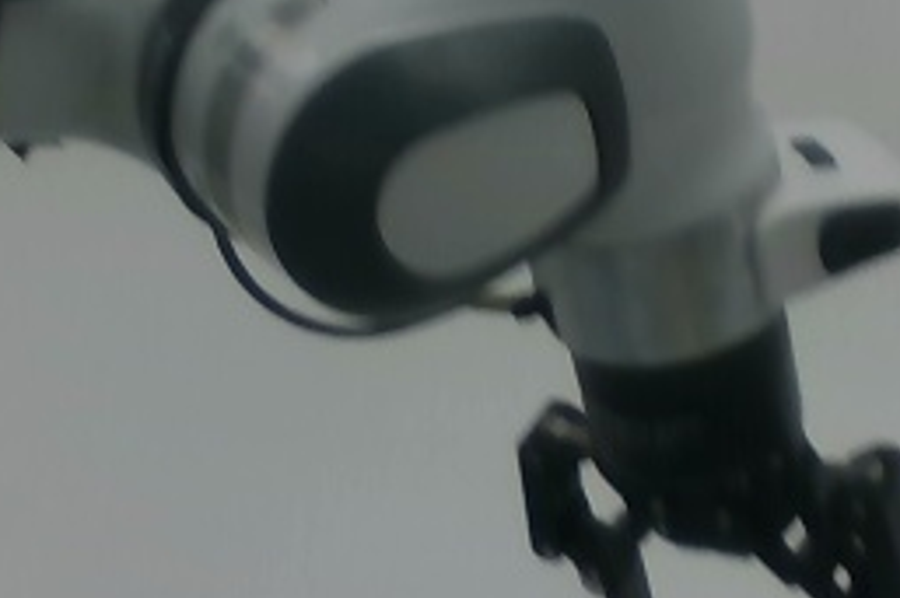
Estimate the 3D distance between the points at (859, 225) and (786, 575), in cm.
13.4
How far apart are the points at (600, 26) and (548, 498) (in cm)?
23.4
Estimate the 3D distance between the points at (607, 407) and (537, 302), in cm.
4.4
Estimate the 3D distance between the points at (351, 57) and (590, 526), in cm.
28.3
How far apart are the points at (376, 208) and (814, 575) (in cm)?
24.5
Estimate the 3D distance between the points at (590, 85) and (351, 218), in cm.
7.9
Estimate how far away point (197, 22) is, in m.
0.64
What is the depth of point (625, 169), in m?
0.64
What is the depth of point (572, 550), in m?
0.81
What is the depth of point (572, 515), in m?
0.81
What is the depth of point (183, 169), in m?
0.65
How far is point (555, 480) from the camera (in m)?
0.78
